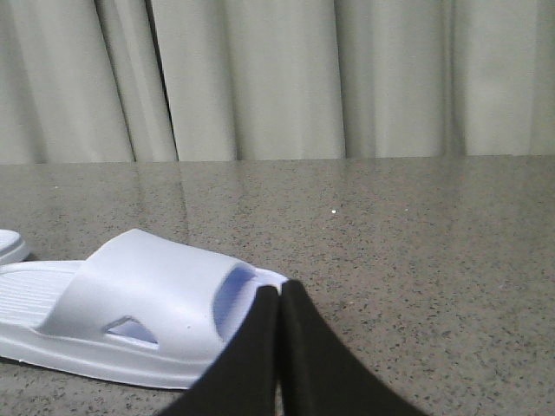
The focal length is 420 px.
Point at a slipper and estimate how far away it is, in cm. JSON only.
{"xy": [141, 314], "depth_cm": 22.8}
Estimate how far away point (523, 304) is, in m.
0.28
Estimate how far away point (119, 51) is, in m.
0.65
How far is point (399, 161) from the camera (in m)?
0.60
